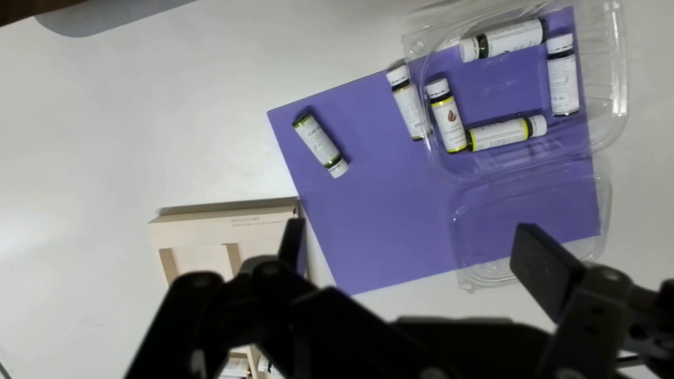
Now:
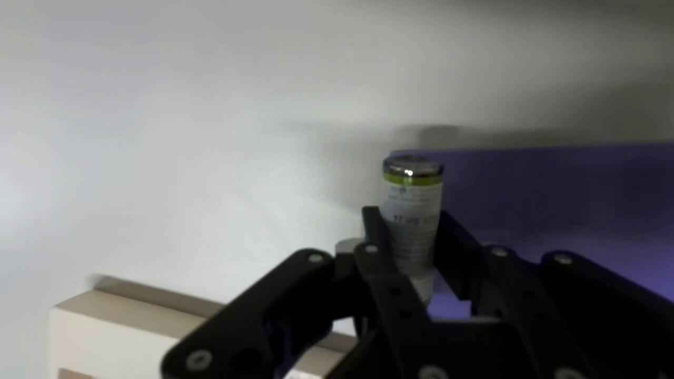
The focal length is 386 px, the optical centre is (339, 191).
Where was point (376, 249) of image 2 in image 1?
on the gripper
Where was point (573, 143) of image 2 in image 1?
[331, 85]
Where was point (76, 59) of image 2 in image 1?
[113, 113]
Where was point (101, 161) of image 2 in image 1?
[141, 155]
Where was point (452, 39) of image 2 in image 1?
[267, 57]
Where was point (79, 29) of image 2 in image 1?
[110, 99]
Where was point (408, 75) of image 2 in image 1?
[256, 77]
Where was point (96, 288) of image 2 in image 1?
[161, 215]
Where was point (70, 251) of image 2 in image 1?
[141, 200]
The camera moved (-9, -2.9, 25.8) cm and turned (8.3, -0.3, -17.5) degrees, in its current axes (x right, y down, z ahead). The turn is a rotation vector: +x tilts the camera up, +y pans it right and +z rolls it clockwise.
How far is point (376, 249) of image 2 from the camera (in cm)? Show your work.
Same point in image 1: it moves with the camera, so can't triangulate
Depth ≈ 12.7 cm
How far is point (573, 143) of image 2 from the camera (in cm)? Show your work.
Same point in image 1: (331, 85)
Lens distortion: small
Without the rotation = (331, 85) rotated by (-8.3, 0.3, 17.5) degrees = (356, 145)
Parallax in x = 356 − 573 = -217 px
Pixels from centre = 356 − 339 = 17 px
Depth = (focal length × move right − pixels from centre × move ahead) ÷ parallax = (386 × (-9) − 17 × 25.8) ÷ (-217) = (-3474 − 438.6) ÷ (-217) = -3912.6 ÷ (-217) = 18.0 cm
